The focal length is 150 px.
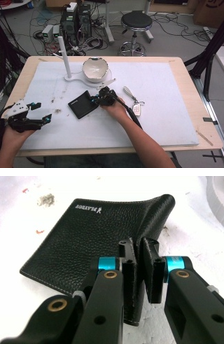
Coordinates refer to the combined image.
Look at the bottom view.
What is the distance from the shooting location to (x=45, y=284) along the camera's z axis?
125 millimetres

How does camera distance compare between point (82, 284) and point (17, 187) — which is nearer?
point (82, 284)

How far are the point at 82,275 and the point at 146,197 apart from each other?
120 mm

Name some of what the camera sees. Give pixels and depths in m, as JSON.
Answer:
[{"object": "wallet", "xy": [92, 234], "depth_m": 0.131}]

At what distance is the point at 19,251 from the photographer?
0.550 feet

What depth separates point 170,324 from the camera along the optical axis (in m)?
0.076

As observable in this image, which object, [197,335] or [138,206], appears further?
[138,206]

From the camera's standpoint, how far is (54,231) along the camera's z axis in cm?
14.9

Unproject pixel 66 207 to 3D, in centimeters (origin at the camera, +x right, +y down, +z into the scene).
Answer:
(-5.6, -6.5, 19.2)

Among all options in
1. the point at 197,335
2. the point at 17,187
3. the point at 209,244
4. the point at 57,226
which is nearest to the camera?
the point at 197,335

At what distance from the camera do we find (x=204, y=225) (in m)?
0.136

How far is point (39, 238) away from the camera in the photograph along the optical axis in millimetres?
172

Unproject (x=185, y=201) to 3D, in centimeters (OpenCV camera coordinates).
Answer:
(7.9, -6.2, 15.5)

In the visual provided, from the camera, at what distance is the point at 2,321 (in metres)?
0.130

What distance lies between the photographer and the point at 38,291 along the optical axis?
5.40 inches

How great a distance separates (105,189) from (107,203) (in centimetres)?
5.8

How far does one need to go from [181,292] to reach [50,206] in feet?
0.631

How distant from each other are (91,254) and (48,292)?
0.053 metres
